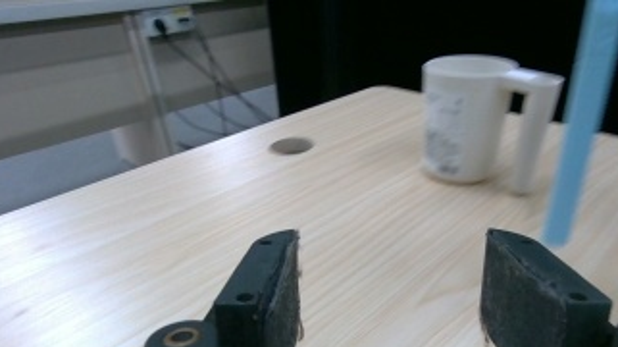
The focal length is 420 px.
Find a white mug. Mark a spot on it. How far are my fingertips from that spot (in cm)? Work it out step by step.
Where the fingertips would meet: at (393, 259), depth ≈ 11.4 cm
White mug: at (472, 81), depth ≈ 32.9 cm
Forward = object depth - fingertip depth = 32.9 - 11.4 = 21.5 cm
Right of the fingertips ≈ 8.0 cm
Down from the fingertips ≈ -12.5 cm
Distance = √(forward² + right² + down²) = √(21.5² + 8.0² + (-12.5)²) = 26.1 cm
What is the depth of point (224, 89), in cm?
161.2
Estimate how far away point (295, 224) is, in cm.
33.7
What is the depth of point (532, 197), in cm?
37.0
